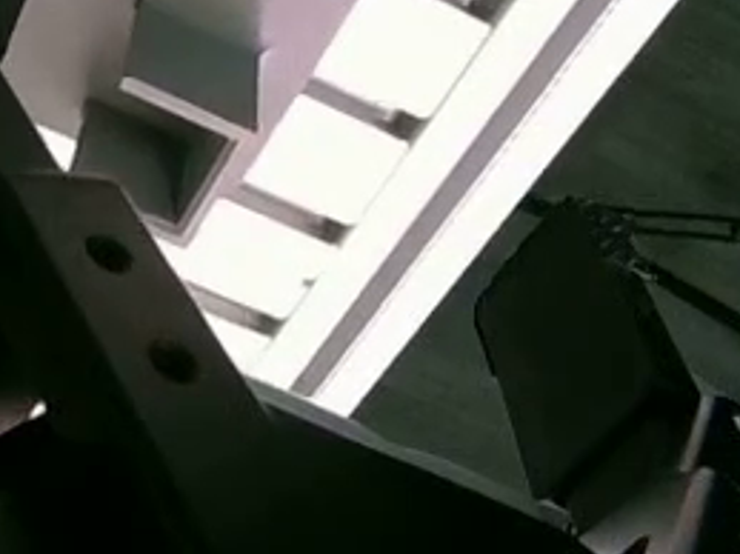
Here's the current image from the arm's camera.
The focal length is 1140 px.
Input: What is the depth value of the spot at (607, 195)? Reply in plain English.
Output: The camera sees the spot at (607, 195) at a depth of 137.7 cm.
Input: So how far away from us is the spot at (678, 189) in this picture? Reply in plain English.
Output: In camera coordinates, the spot at (678, 189) has a depth of 138.0 cm.
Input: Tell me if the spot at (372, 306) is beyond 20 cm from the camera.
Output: Yes.
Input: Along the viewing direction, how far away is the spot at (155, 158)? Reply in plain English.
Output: From where the picture was taken, the spot at (155, 158) is about 28.5 cm away.
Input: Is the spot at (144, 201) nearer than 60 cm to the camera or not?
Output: Yes.
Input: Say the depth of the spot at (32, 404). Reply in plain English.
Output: The spot at (32, 404) lies at roughly 9.0 cm from the camera.
